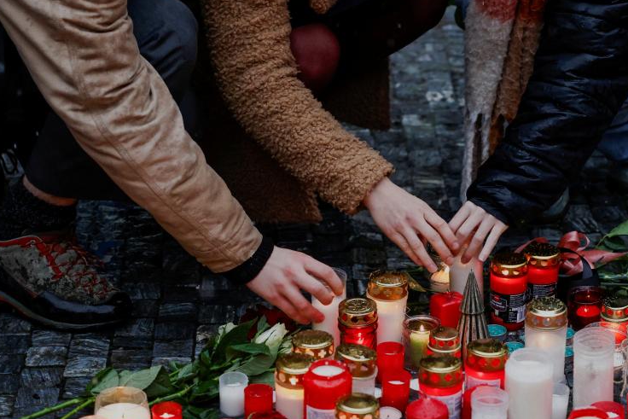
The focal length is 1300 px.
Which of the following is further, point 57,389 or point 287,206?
point 287,206

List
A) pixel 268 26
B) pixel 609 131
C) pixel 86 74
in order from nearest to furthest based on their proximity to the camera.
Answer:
1. pixel 86 74
2. pixel 268 26
3. pixel 609 131

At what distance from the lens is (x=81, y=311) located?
3239 millimetres

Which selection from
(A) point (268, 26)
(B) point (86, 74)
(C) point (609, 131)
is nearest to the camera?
(B) point (86, 74)

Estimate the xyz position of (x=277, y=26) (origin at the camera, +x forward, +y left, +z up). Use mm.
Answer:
(3124, 85, 433)

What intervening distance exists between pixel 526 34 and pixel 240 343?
113 cm

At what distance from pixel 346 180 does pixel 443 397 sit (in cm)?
66

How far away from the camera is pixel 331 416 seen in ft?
8.35

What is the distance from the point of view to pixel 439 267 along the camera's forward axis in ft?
10.2

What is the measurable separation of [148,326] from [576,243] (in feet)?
3.66

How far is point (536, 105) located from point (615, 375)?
2.23 feet

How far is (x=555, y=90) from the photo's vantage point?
3.11m

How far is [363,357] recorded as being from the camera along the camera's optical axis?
2665 mm

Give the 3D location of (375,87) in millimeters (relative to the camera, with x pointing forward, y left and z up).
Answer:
(3729, -174, 348)

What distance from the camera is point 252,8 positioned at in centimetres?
310

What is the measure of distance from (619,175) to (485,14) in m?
0.82

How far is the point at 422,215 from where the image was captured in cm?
298

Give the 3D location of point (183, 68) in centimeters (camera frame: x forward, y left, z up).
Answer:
(312, 31, 33)

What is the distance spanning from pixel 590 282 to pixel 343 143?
70 cm

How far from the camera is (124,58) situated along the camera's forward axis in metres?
2.65

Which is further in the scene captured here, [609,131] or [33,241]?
[609,131]

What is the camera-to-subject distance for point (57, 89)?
2643mm

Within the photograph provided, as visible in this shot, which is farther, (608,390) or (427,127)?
(427,127)
